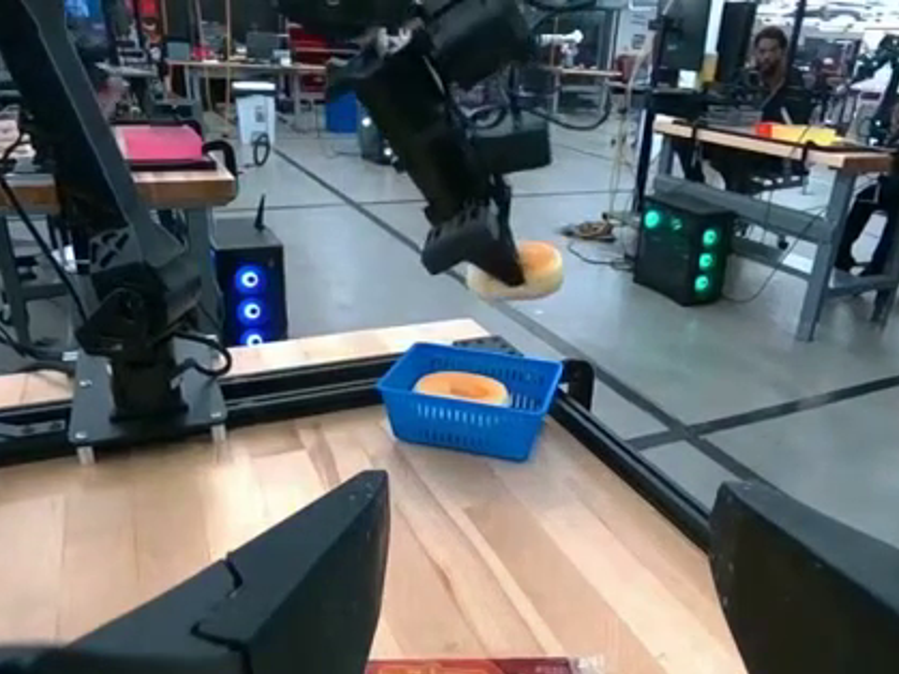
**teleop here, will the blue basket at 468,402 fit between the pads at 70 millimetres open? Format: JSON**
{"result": false}

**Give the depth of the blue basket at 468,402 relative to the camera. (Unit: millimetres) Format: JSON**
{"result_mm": 612}

